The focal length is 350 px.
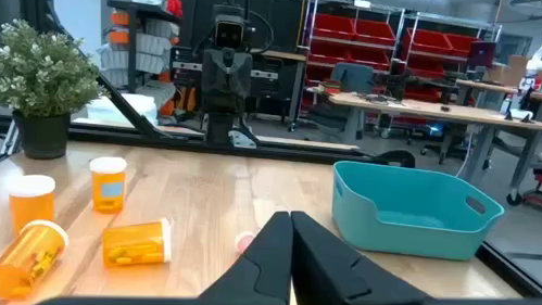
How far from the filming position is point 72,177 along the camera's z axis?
539mm

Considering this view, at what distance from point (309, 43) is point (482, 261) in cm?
428.0

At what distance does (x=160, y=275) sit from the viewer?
352mm

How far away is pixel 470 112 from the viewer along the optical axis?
2885 mm

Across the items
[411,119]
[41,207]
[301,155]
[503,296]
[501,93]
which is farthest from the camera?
[411,119]

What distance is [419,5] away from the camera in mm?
5107

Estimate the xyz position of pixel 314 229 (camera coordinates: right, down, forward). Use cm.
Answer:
(1.1, 2.0, 9.1)

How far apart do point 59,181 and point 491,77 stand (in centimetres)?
432.4

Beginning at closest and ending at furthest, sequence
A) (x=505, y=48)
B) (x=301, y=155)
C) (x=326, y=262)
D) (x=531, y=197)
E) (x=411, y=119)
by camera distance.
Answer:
(x=326, y=262), (x=301, y=155), (x=531, y=197), (x=411, y=119), (x=505, y=48)

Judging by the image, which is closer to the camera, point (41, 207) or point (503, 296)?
point (41, 207)

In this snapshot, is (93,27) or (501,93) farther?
(93,27)

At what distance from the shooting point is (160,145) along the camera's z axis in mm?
732

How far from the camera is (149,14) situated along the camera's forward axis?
2.670m

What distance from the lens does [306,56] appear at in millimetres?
4484

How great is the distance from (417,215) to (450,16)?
5441mm

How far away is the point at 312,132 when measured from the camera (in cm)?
428.9

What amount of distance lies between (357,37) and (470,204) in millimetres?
4343

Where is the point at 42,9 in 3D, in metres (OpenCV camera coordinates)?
(-0.411, -0.258, 0.617)

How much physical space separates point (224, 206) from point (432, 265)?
0.291m

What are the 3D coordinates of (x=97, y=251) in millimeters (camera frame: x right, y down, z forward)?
(-192, 109, 373)

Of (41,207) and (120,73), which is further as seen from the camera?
(120,73)

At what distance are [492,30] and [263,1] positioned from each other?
3094 millimetres

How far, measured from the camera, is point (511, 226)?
2.721 meters
